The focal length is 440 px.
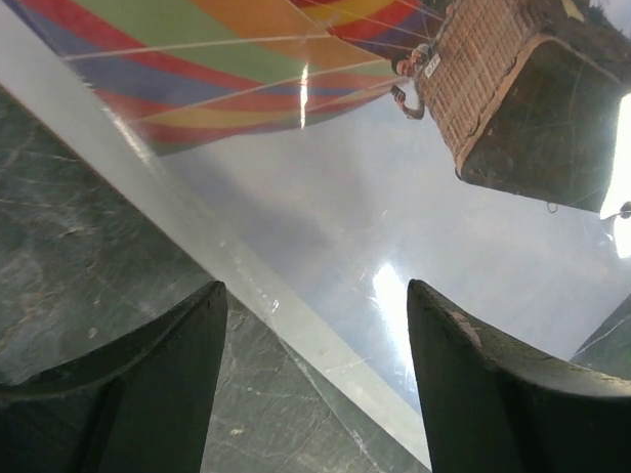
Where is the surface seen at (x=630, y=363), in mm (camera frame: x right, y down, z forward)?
(214, 87, 296)

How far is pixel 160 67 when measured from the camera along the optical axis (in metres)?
0.14

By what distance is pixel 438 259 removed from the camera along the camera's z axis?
7.99 inches

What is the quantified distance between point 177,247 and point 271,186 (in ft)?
0.13

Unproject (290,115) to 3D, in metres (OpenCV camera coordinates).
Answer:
(-0.009, -0.044, 0.159)

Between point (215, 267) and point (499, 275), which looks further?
point (499, 275)

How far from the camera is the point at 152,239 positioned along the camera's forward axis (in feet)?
0.51

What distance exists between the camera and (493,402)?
0.07 metres

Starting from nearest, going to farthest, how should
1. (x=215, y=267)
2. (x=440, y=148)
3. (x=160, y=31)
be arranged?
(x=160, y=31), (x=215, y=267), (x=440, y=148)

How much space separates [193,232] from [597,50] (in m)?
0.21

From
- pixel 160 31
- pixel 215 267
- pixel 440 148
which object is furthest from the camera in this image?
pixel 440 148

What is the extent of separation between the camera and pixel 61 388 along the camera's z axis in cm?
6.5

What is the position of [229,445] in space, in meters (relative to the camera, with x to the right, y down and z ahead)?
(-0.037, 0.090, 0.191)

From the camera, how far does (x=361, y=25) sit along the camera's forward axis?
0.16 m

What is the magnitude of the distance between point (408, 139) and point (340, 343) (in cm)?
9.1

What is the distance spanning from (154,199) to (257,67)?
2.23 inches

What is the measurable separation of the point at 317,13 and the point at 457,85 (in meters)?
0.07

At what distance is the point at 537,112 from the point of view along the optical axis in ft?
0.67

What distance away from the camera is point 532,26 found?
0.625 ft

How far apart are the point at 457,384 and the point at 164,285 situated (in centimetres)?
11.1

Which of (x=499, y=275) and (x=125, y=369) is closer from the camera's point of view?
(x=125, y=369)

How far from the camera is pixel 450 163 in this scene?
0.630 ft

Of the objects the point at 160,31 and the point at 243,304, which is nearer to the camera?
the point at 160,31
